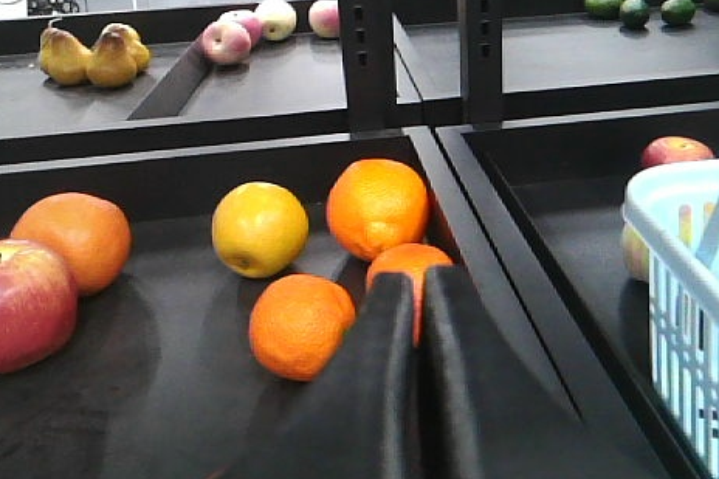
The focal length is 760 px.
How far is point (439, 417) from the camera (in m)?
0.091
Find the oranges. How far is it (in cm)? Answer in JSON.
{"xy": [299, 324], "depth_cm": 52.6}
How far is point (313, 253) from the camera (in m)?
0.735
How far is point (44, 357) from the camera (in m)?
0.583
